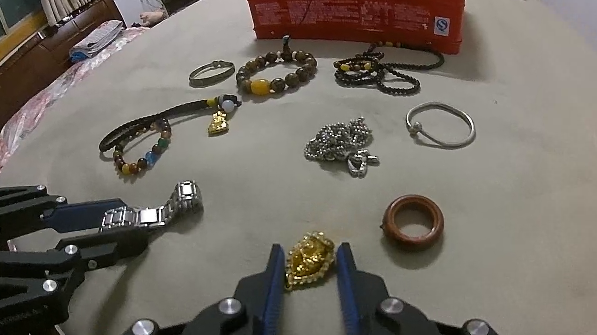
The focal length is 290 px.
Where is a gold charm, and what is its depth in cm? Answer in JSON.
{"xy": [310, 258], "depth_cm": 12.2}
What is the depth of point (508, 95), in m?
0.188
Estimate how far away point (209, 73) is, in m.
0.270
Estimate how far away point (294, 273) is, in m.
0.120
